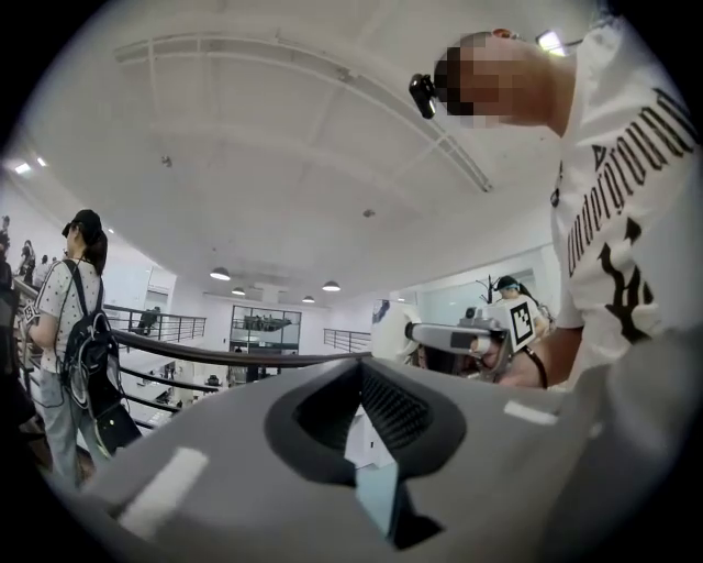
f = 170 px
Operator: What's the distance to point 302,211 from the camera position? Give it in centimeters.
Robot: Point 302,211 sits about 321 cm away.
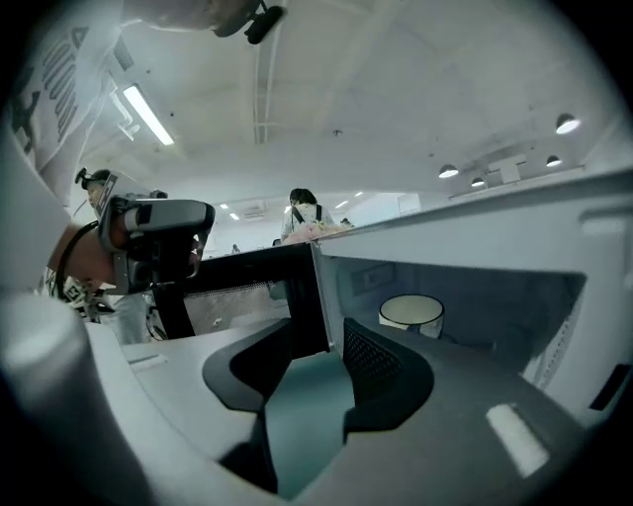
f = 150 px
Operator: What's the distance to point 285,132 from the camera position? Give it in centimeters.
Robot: Point 285,132 sits about 272 cm away.
